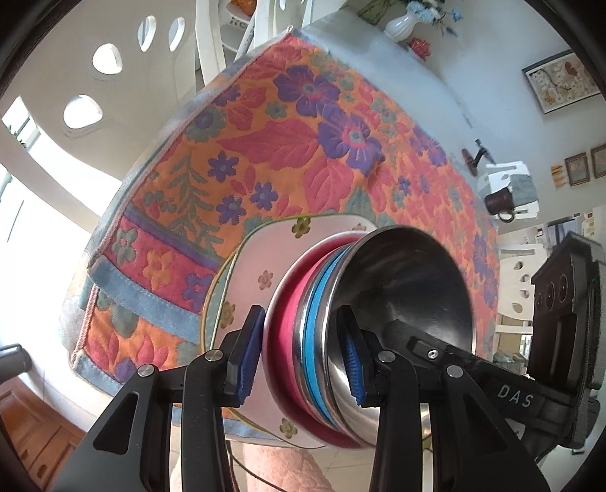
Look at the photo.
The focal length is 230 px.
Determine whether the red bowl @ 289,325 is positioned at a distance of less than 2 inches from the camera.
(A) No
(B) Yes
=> A
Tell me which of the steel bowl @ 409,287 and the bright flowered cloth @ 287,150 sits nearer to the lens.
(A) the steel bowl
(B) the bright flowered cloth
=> A
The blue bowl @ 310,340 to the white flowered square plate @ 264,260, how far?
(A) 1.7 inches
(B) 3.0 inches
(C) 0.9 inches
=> B
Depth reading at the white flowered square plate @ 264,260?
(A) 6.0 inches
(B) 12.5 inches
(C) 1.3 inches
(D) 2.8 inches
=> A
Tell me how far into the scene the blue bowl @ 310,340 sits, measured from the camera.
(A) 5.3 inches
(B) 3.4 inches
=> B
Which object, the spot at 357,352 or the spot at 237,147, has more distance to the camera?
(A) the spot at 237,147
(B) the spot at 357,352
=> A
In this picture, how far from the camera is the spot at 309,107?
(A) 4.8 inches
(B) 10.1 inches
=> B
